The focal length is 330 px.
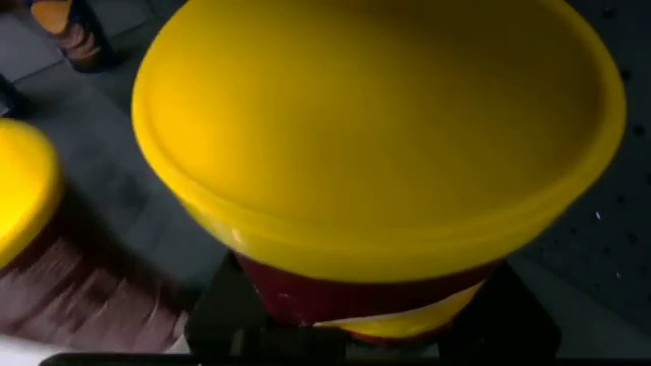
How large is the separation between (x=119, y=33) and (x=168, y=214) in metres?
0.348

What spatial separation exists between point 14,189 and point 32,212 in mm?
10

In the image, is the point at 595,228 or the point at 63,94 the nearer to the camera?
the point at 595,228

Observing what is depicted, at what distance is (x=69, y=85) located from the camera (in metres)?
0.432

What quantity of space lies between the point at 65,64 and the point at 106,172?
0.728 feet

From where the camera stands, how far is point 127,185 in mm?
343

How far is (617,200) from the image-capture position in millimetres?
221

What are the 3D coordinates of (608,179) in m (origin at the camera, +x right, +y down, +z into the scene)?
(0.186, -0.001, 0.216)

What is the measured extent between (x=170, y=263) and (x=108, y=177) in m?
0.131

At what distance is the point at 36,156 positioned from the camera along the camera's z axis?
0.339 ft

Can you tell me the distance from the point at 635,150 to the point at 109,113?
0.494 meters

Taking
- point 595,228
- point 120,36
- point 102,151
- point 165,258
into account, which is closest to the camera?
point 595,228

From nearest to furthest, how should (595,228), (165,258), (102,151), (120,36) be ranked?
(595,228), (165,258), (102,151), (120,36)

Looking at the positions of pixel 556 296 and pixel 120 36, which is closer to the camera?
pixel 556 296

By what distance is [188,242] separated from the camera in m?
0.306

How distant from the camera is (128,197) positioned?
1.097 ft

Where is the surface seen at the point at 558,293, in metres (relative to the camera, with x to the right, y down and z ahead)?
(0.202, 0.097, 0.285)

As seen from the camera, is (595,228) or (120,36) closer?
(595,228)

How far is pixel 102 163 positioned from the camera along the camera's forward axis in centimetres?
36.0

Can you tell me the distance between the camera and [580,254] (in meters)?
0.266

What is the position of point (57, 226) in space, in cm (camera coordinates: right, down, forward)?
(-8.1, 1.4, 10.1)

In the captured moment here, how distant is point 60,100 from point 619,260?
59.8 cm

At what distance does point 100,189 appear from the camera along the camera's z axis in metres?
0.340
